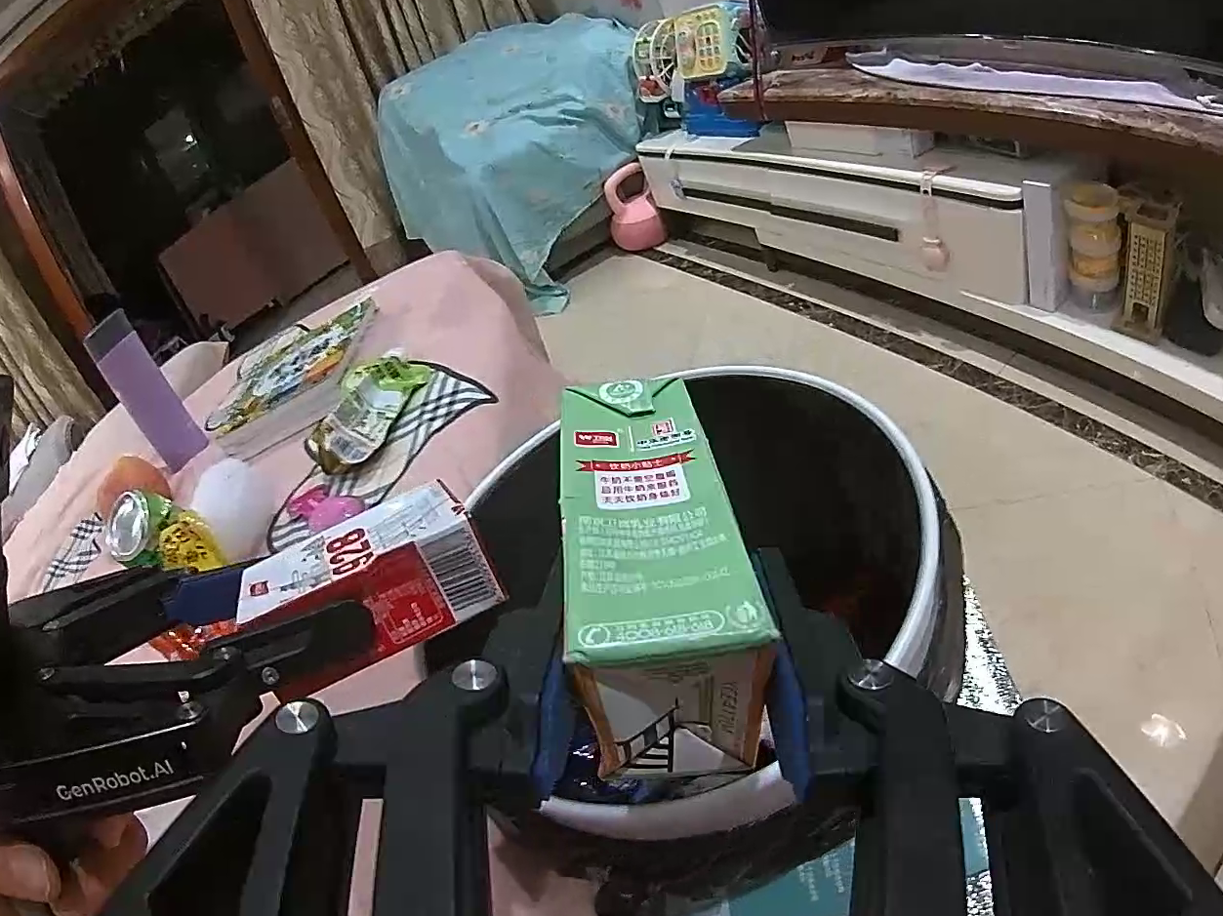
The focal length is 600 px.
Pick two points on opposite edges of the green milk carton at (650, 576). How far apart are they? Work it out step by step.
Real size: about 3.2 cm
Endpoints: (565, 579), (755, 574)
Size in the image = sqrt((755 - 565)^2 + (579 - 574)^2) = 190 px
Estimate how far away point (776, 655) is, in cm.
8.9
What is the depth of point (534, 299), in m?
1.696
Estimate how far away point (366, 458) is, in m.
0.382
